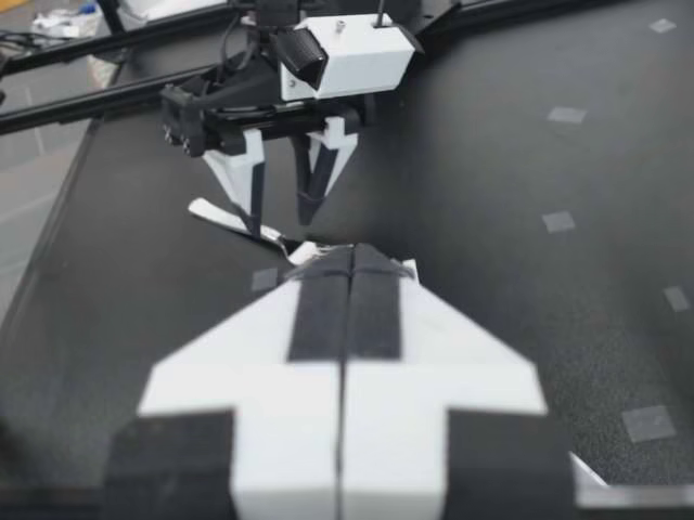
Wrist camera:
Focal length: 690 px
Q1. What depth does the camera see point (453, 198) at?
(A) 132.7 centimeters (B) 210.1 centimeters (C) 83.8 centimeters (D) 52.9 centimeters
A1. D

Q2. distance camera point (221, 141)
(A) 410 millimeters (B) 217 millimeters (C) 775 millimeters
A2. A

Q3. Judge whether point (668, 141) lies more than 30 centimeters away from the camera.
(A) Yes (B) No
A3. A

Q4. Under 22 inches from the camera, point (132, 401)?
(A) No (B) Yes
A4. B

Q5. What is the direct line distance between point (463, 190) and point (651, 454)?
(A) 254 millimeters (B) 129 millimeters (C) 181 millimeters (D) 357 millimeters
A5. A

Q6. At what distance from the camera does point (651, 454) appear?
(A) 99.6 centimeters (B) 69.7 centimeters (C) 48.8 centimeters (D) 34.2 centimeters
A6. D

